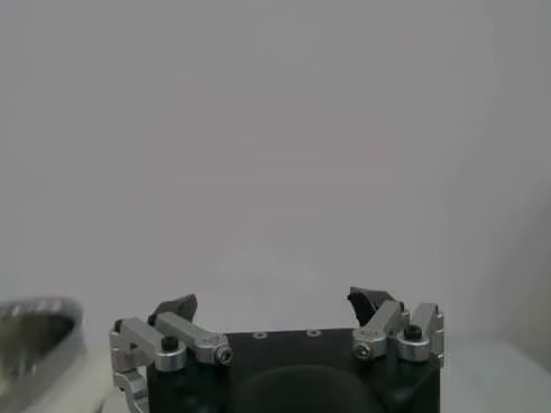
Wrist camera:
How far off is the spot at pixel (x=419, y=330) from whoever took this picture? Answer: 15 cm
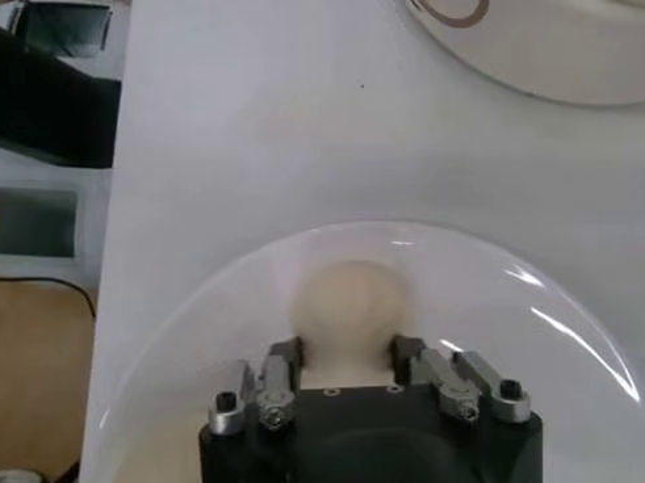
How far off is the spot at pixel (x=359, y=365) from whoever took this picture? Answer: 23 cm
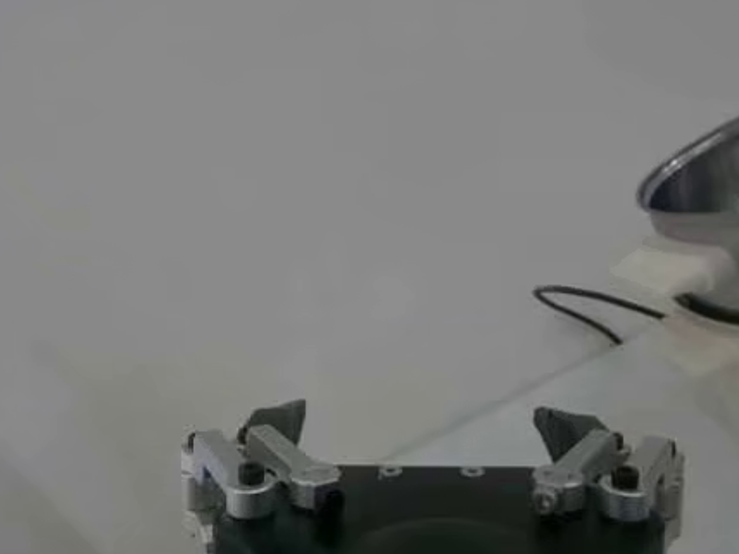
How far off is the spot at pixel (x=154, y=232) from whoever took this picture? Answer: 58 cm
